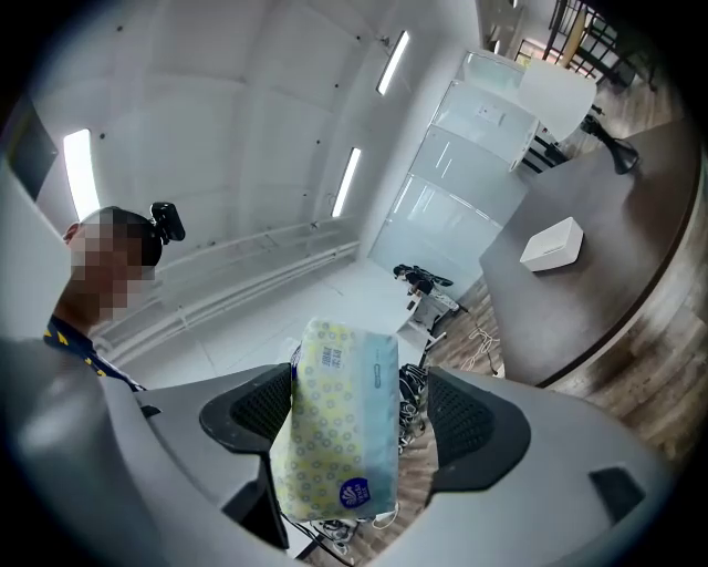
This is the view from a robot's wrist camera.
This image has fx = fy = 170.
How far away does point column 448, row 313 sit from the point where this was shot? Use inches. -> about 128.9 in
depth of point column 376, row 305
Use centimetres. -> about 333.0 cm
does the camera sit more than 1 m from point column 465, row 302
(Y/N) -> Y
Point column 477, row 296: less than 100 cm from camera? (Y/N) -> N
